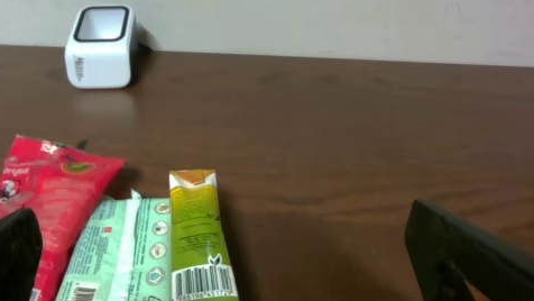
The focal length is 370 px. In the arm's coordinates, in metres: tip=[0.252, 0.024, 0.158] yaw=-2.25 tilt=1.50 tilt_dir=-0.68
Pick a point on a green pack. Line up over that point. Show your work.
Green pack: at (196, 239)
Where the gripper would land: below the image
Gap right in the image ≈ -0.015 m
Gap up in the image ≈ 0.088 m
Image right, in the arm's axes = (cos(yaw), sin(yaw)) = (cos(-2.25), sin(-2.25)) = (-0.628, -0.778)
Image up, in the arm's axes = (-sin(yaw), cos(yaw)) = (0.778, -0.628)
Move = gap right × image right + gap up × image up = -0.015 × (-0.628, -0.778) + 0.088 × (0.778, -0.628) = (0.078, -0.044) m
New position = tip + move = (0.252, 0.024) + (0.078, -0.044) = (0.330, -0.020) m
Length of the move = √(0.078² + (-0.044)²) = 0.090 m
Lined up before the move (within 0.02 m)? 0.090 ≥ 0.02, so no
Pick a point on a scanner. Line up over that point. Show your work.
Scanner: at (100, 46)
Where the gripper would land: below the image
Gap right in the image ≈ -0.162 m
Gap up in the image ≈ 0.396 m
Image right, in the arm's axes = (cos(yaw), sin(yaw)) = (cos(-2.25), sin(-2.25)) = (-0.628, -0.778)
Image up, in the arm's axes = (-sin(yaw), cos(yaw)) = (0.778, -0.628)
Move = gap right × image right + gap up × image up = -0.162 × (-0.628, -0.778) + 0.396 × (0.778, -0.628) = (0.410, -0.123) m
New position = tip + move = (0.252, 0.024) + (0.410, -0.123) = (0.662, -0.099) m
Length of the move = √(0.410² + (-0.123)²) = 0.428 m
Lined up before the move (within 0.02 m)? 0.428 ≥ 0.02, so no
